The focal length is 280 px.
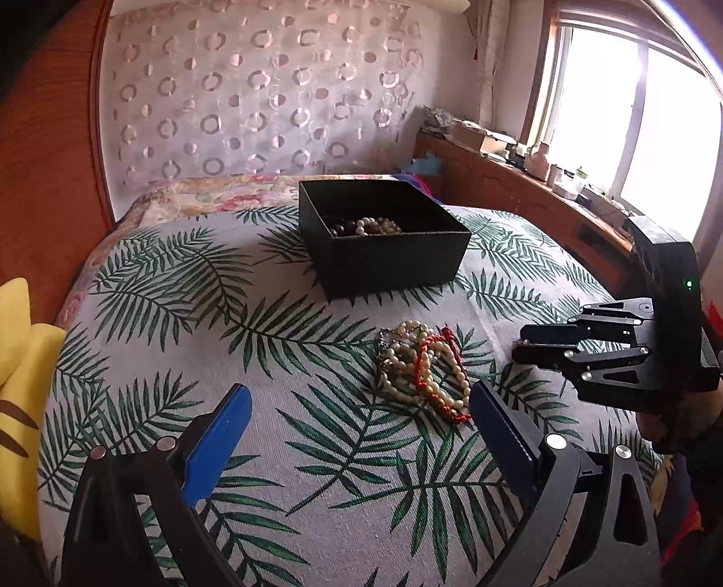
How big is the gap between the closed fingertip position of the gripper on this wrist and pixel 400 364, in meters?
0.054

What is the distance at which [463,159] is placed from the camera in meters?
1.611

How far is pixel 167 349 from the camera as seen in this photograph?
16.4 centimetres

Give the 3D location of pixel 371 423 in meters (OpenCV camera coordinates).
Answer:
(0.006, 0.068, 0.152)

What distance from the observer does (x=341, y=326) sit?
0.204 meters

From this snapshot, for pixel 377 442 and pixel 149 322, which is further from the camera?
pixel 149 322

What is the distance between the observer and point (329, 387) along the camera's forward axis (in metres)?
0.166

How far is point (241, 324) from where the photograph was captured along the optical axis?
19.2cm

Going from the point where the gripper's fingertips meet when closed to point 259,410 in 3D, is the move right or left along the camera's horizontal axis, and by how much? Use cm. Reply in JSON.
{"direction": "left", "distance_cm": 5.9}

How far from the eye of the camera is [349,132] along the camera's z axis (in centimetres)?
180.4

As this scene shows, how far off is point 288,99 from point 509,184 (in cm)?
155.9

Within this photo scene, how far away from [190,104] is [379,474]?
2.162 meters

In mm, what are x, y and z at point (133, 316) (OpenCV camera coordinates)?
(-192, 8, 177)

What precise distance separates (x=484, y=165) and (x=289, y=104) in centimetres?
138.2

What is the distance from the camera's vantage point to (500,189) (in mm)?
1392

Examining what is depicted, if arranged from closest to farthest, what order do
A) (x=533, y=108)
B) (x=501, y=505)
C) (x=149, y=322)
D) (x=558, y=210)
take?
(x=501, y=505)
(x=149, y=322)
(x=558, y=210)
(x=533, y=108)

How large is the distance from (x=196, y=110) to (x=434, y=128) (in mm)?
1800

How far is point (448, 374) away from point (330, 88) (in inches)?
82.85

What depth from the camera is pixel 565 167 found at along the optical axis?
4.028 feet

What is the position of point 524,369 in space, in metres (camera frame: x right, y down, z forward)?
(0.133, 0.051, 0.194)

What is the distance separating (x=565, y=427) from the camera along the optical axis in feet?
0.507

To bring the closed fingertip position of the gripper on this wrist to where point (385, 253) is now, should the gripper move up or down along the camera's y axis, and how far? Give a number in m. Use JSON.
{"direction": "up", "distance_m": 0.075}

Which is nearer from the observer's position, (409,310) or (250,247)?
(409,310)

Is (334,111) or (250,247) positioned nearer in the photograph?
(250,247)

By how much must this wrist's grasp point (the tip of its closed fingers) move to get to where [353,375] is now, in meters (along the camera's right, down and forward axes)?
(-0.005, 0.009, 0.045)

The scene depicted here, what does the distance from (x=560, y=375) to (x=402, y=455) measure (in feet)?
0.532

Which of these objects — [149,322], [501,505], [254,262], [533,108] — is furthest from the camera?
[533,108]
